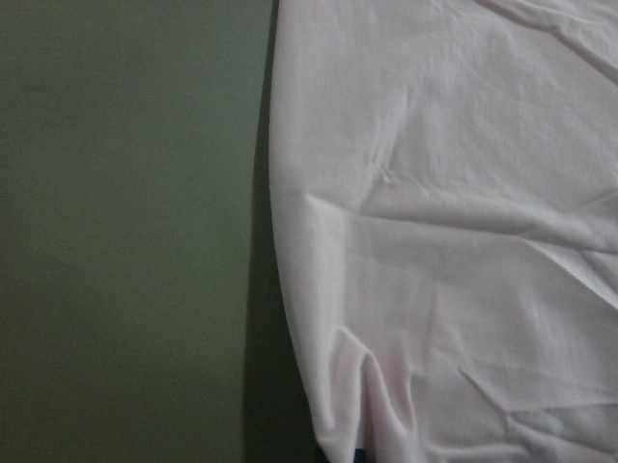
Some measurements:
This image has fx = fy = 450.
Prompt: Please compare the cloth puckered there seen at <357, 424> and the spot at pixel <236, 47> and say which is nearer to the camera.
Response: Between the spot at pixel <236, 47> and the cloth puckered there seen at <357, 424>, the nearer to the camera turns out to be the cloth puckered there seen at <357, 424>.

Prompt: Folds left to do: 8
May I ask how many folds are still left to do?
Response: 8 folds

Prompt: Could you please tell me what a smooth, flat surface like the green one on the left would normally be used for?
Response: A flat surface like that is normally used for resting or working on things.

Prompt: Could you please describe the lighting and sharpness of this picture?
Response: The picture is dim and rather soft and grainy, with the left side darker than the right.

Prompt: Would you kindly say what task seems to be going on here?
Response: It looks as though some fabric is being handled, perhaps to fold or smooth it, though the exact task isn't clear.

